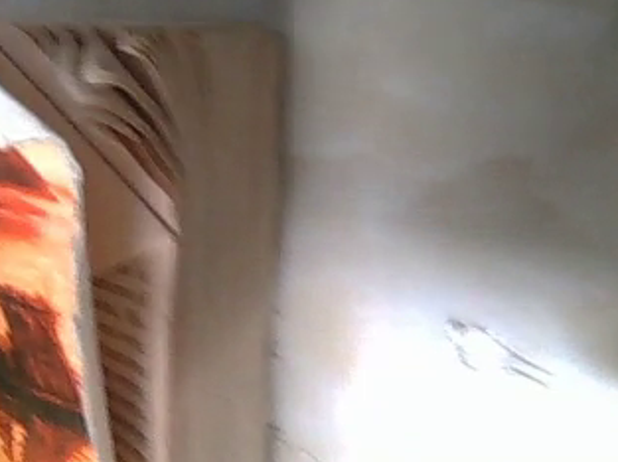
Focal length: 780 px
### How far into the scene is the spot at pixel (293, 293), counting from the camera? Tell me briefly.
0.140 meters from the camera.

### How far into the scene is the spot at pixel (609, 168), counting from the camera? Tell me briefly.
0.106 meters from the camera.

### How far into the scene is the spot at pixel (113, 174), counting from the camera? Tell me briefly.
0.110 meters from the camera.

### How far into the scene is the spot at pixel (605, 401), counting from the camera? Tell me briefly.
0.113 meters from the camera.

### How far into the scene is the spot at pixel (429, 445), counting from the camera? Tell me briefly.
0.130 meters from the camera.

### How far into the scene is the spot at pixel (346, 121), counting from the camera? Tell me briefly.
0.127 meters from the camera.

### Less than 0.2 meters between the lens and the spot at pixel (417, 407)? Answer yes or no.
yes

